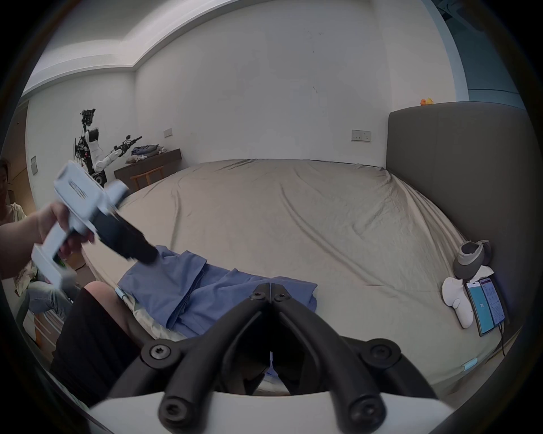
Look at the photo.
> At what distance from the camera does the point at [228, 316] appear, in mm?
Roughly 66 mm.
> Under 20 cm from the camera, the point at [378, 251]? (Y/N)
N.
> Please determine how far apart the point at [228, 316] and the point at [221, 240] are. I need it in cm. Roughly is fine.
Roughly 38 cm.
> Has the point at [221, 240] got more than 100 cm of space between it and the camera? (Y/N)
N.
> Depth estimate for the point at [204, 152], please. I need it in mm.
Roughly 1627 mm.
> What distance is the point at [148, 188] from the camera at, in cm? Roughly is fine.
Roughly 107 cm.
